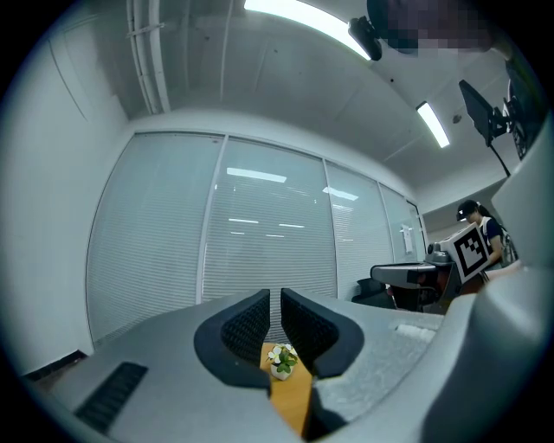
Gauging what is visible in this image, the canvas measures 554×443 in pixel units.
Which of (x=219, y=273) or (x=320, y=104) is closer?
(x=219, y=273)

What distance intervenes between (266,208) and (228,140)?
83.1cm

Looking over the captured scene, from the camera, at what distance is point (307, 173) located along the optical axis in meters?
1.331

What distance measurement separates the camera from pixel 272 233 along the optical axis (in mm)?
1029

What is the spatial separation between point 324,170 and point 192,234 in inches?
57.77

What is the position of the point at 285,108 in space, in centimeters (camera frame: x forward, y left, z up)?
(162.1, -15.9, 172.2)

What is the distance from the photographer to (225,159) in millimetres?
1096

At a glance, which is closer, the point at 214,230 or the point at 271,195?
the point at 214,230

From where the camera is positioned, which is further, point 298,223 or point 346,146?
point 346,146

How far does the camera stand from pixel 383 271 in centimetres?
16.7

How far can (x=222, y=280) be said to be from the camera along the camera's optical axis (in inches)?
32.34

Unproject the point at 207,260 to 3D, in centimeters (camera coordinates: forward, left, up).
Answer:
(83.2, 46.7, -26.6)

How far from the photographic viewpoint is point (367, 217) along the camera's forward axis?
143.2 cm

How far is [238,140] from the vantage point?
1.206 m

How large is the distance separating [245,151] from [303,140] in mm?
782

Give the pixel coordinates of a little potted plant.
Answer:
(281,358)

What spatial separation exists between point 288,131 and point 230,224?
1.366m

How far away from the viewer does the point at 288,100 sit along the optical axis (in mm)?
1603
